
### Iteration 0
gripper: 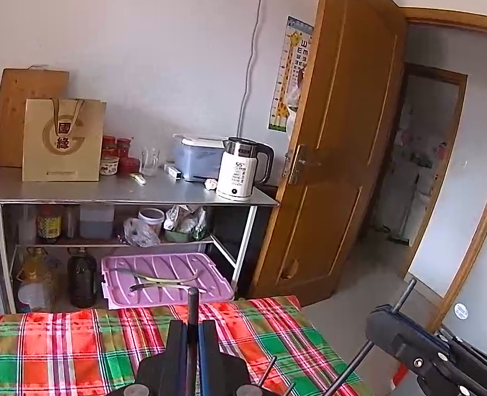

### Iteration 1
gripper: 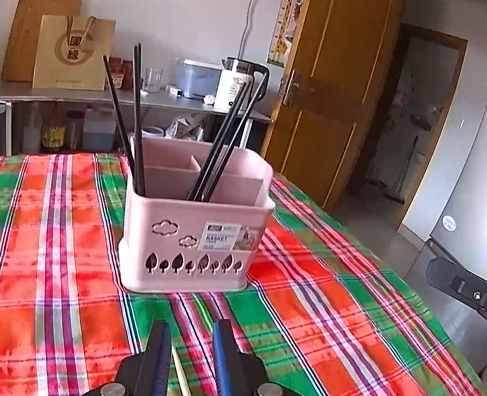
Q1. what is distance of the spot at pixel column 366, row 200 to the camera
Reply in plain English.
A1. Approximately 3.41 meters.

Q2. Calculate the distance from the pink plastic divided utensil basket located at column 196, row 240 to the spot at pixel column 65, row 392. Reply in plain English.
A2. Close to 0.19 meters.

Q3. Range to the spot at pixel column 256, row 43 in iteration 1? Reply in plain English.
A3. 1.73 meters or so.

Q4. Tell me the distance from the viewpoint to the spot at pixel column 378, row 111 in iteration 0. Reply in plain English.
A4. That's 1.66 meters.

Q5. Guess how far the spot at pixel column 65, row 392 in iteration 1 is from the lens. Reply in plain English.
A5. 0.18 meters, roughly.

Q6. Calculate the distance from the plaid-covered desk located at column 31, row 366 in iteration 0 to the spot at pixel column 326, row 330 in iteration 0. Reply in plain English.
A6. They're about 1.75 meters apart.

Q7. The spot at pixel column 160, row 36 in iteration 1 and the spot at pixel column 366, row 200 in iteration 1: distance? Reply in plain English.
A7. That's roughly 2.75 meters.

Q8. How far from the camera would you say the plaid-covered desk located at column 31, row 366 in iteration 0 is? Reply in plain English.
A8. I'd say 0.36 meters.

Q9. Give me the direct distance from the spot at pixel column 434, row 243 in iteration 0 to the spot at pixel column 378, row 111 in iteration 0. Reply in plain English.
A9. Around 1.59 meters.

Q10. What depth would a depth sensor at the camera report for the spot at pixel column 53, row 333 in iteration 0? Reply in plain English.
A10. It's 0.44 meters away.

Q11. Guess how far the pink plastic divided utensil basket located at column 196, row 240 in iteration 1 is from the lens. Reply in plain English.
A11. It's 0.31 meters away.

